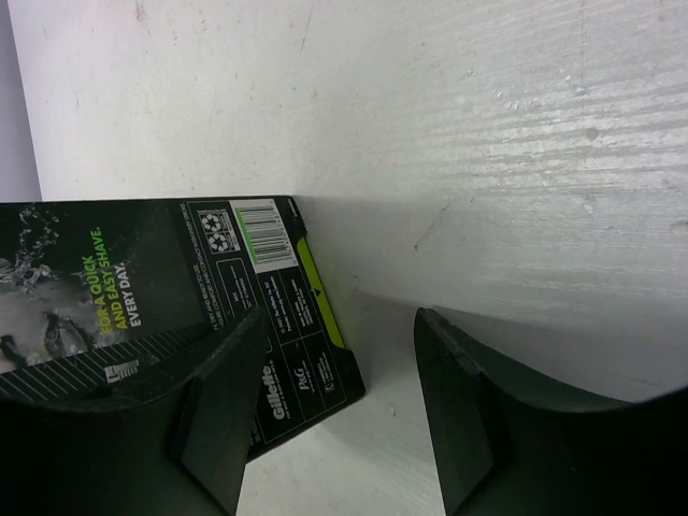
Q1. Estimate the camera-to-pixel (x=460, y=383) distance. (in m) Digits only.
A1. 0.089

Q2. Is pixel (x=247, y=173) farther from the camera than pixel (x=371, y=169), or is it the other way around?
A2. pixel (x=247, y=173)

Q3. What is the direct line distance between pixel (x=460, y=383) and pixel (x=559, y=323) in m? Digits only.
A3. 0.046

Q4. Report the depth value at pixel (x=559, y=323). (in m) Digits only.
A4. 0.117

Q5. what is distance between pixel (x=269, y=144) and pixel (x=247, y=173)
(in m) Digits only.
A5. 0.024

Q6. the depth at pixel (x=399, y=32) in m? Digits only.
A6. 0.141

